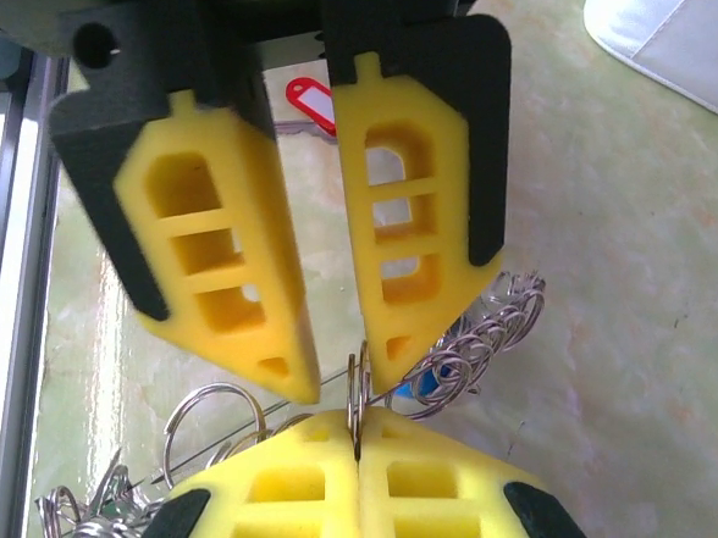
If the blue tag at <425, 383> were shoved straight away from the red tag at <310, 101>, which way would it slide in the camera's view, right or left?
Right.
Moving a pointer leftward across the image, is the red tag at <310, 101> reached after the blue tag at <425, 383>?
Yes.
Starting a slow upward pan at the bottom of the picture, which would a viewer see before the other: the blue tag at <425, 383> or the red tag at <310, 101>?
The blue tag.
